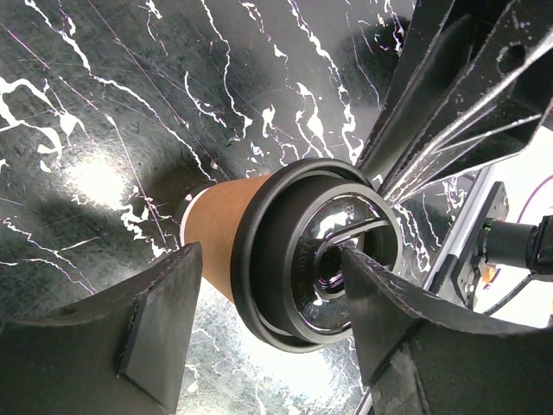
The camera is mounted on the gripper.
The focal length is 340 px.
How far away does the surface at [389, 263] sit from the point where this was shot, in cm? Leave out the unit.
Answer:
16.4
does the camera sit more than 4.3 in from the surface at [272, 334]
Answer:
Yes.
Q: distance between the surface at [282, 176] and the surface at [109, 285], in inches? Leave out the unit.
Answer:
4.7
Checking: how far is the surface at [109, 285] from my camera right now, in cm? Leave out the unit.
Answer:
18.4
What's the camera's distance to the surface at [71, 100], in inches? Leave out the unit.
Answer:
6.5
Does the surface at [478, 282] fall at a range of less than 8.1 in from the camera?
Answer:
No.
